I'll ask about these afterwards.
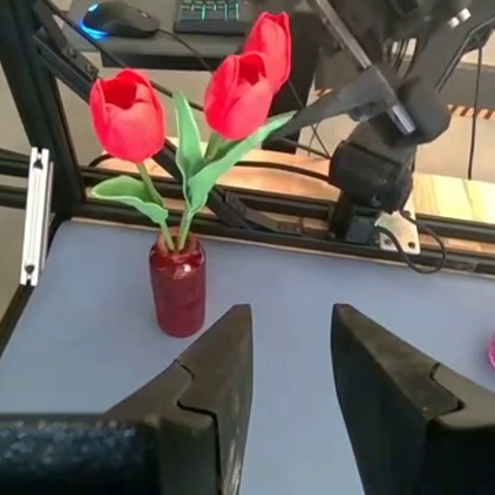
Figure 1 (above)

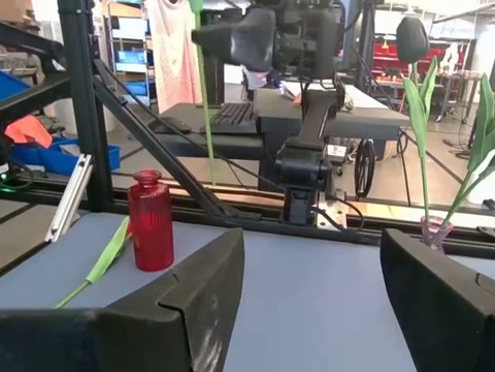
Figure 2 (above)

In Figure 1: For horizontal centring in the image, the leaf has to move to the right.
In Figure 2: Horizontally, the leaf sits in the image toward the right.
